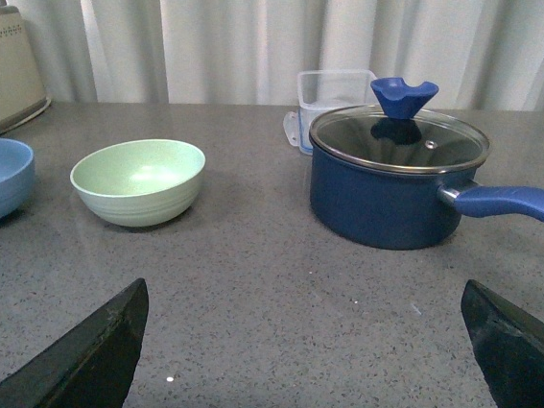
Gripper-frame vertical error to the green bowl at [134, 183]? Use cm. Down: 13.4 cm.
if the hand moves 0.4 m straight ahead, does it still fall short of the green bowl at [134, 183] No.
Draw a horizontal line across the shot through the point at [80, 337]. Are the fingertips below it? No.
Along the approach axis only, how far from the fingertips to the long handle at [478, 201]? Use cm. 18.0 cm.
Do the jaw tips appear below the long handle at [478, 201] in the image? Yes.
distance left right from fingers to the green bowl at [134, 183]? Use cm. Left: 16.3 cm.
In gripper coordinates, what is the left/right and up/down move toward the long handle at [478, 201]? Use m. Right: 0.155 m and down: 0.076 m.
